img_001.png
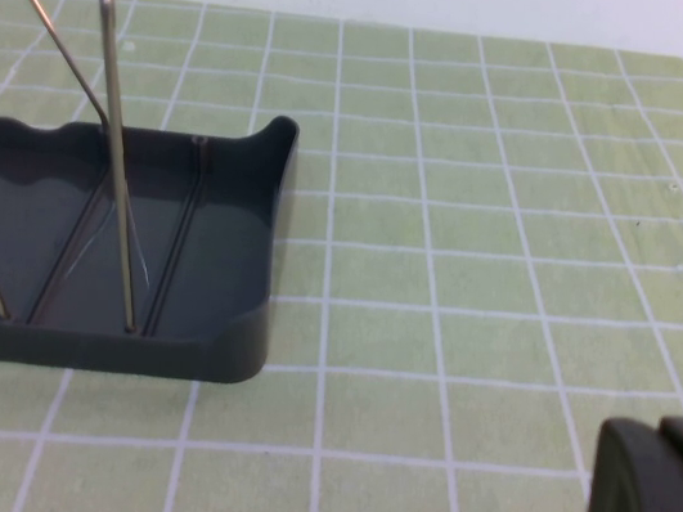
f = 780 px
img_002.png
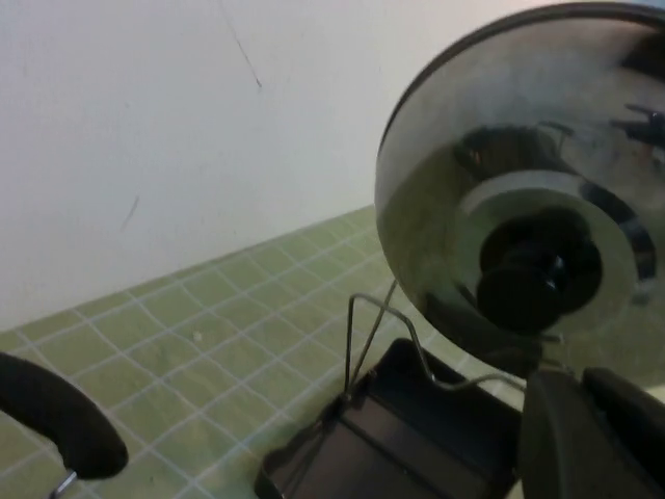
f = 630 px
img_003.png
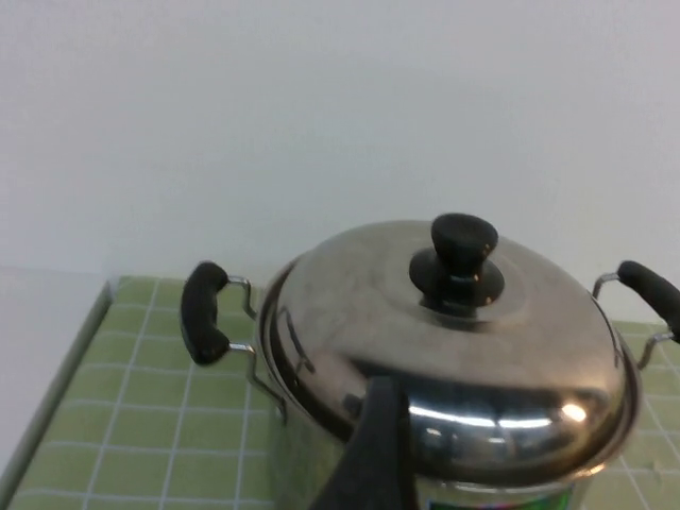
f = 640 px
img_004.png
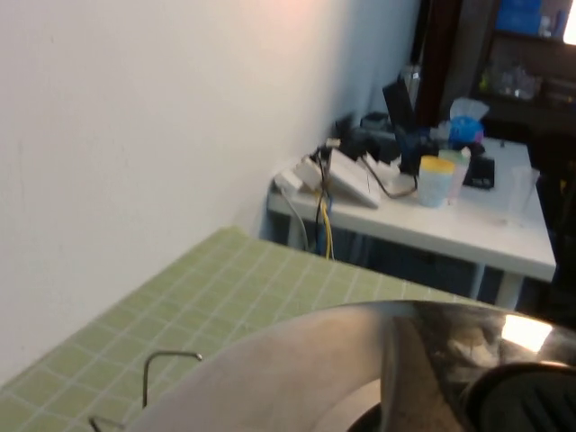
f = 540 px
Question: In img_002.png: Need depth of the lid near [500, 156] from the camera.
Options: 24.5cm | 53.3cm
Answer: 24.5cm

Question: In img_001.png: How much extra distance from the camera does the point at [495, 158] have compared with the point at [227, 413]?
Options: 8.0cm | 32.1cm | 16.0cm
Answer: 16.0cm

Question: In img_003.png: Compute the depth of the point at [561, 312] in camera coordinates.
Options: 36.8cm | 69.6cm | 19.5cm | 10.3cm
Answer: 36.8cm

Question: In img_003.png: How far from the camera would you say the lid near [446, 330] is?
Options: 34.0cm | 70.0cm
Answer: 34.0cm

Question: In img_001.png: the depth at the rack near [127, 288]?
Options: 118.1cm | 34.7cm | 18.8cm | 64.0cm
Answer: 34.7cm

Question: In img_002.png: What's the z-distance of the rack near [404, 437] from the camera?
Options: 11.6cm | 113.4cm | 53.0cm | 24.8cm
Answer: 53.0cm

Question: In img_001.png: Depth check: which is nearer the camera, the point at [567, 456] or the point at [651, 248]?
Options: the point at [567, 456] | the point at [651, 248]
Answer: the point at [567, 456]

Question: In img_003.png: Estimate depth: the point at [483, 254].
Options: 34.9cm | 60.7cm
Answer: 34.9cm

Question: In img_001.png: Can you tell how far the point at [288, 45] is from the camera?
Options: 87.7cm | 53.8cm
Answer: 53.8cm

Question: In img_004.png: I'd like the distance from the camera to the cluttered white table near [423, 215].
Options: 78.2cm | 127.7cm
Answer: 127.7cm

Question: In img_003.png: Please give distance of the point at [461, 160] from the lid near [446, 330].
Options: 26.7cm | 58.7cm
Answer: 26.7cm

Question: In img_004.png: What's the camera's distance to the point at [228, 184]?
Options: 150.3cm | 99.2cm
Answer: 99.2cm

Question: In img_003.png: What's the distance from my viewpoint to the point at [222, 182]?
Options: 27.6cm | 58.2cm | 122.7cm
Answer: 58.2cm

